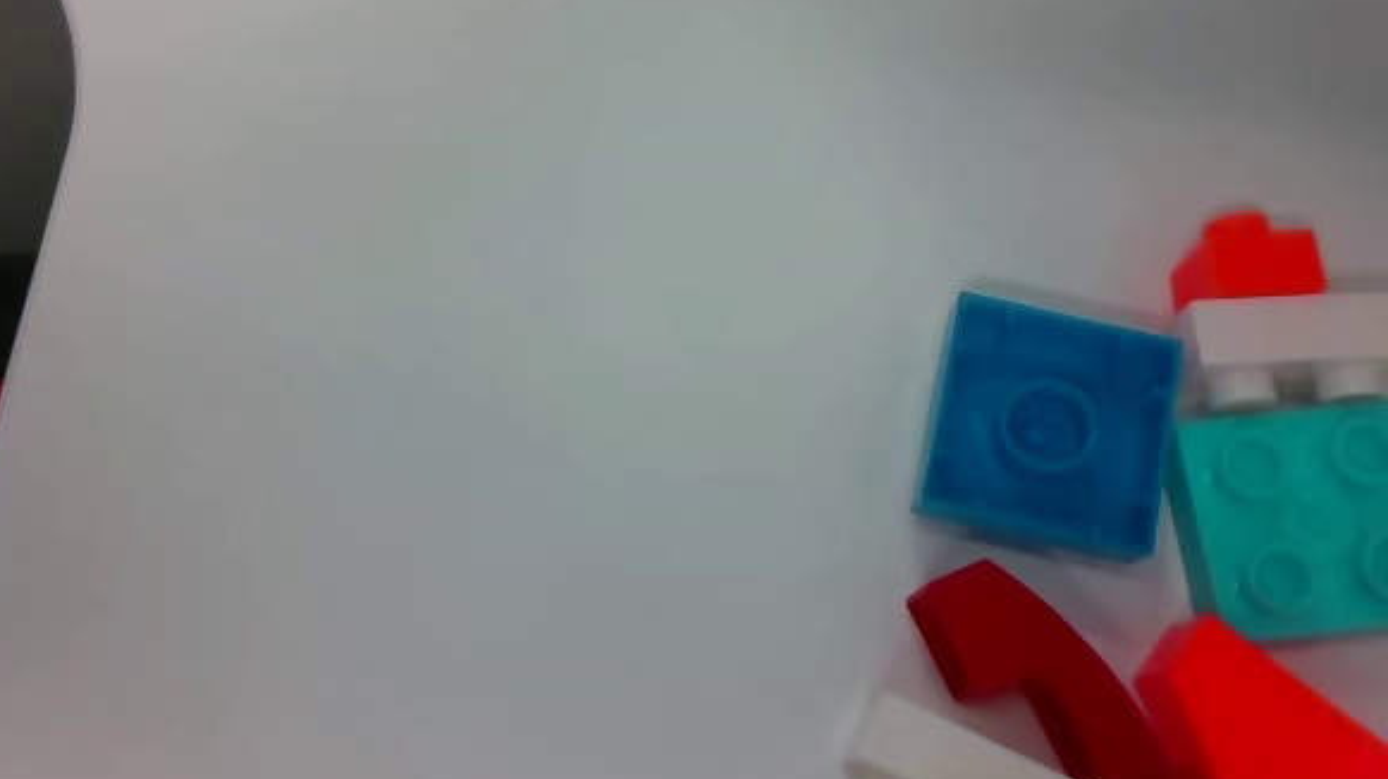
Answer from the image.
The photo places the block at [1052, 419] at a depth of 20.4 cm.
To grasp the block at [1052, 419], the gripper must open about 3.2 cm.
